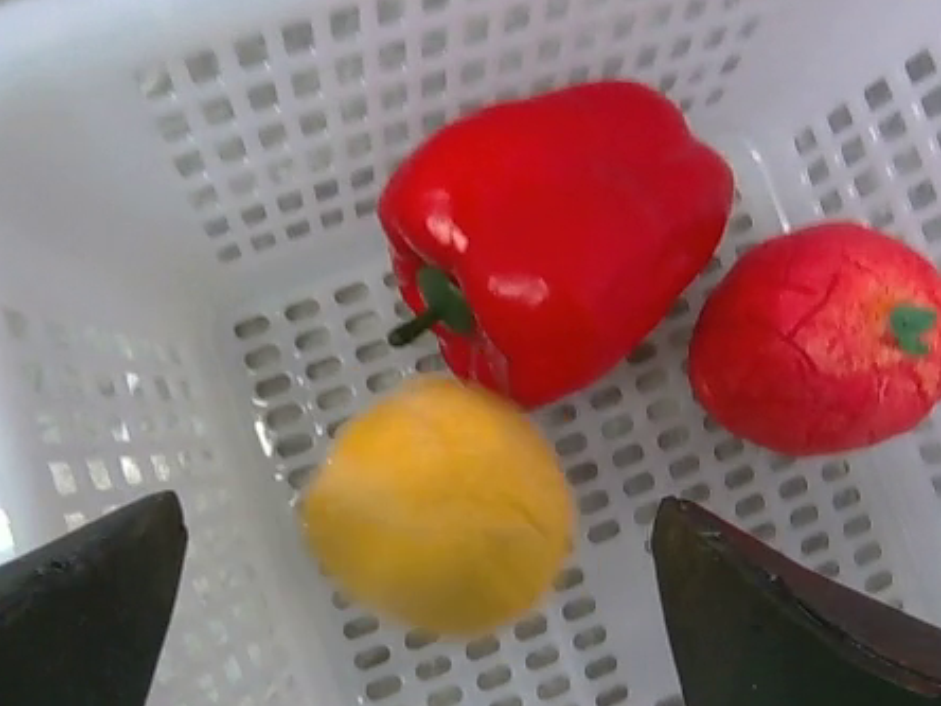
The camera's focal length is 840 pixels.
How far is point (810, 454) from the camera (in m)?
0.23
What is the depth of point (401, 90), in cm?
19.8
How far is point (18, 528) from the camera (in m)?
0.14
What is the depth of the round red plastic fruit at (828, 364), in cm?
22.0
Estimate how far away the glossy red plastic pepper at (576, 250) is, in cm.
20.9
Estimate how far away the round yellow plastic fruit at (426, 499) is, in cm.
20.1
